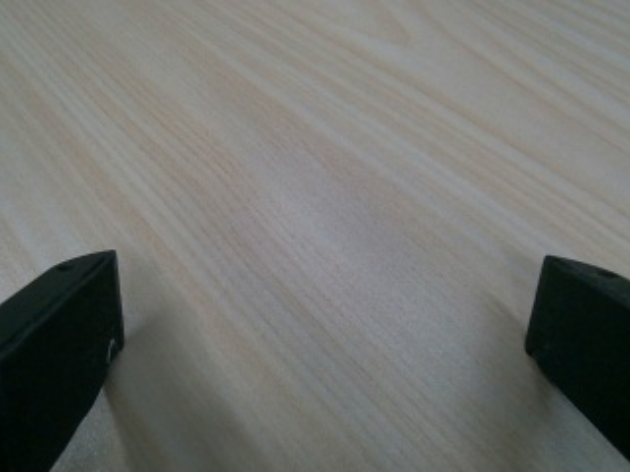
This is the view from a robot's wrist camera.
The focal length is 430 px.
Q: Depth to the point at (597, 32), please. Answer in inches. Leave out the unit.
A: 6.1
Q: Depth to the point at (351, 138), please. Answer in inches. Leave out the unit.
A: 4.9
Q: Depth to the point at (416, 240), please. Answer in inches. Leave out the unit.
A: 4.4
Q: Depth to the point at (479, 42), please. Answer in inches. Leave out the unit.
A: 5.8
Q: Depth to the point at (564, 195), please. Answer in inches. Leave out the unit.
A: 4.8
